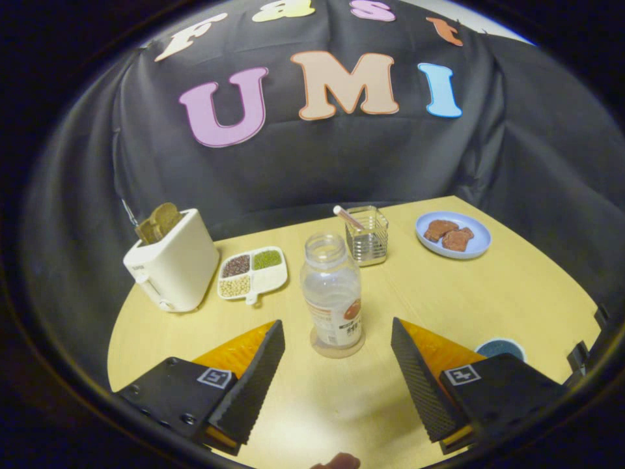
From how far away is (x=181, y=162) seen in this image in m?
0.575

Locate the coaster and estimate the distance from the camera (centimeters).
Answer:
[338, 352], 24.9 centimeters

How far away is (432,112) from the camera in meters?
0.566

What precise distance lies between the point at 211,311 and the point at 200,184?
485 mm

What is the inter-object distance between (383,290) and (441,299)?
10.5 cm

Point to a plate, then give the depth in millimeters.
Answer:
(453,234), 427 millimeters

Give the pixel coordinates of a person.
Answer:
[338, 461]

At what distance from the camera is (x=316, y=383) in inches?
8.27

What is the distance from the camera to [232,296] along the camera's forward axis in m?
0.368

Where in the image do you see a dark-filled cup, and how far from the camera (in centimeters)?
(499, 348), 12.9 centimeters

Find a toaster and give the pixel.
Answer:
[172, 267]

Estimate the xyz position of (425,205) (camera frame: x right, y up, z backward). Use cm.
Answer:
(36.6, 11.4, -62.4)

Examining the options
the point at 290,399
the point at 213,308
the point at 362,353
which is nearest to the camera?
the point at 290,399

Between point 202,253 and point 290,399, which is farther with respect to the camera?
point 202,253

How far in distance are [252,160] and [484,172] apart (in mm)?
933

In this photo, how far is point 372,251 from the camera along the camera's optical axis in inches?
15.59

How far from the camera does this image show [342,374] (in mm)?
219

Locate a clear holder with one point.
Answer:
(370,238)

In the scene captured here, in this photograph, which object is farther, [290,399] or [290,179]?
[290,179]

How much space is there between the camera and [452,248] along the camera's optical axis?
388mm

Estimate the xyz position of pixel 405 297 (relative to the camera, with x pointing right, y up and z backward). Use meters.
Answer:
(0.155, -0.122, -0.321)

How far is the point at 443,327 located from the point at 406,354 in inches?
8.73

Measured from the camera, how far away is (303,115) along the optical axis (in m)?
0.558
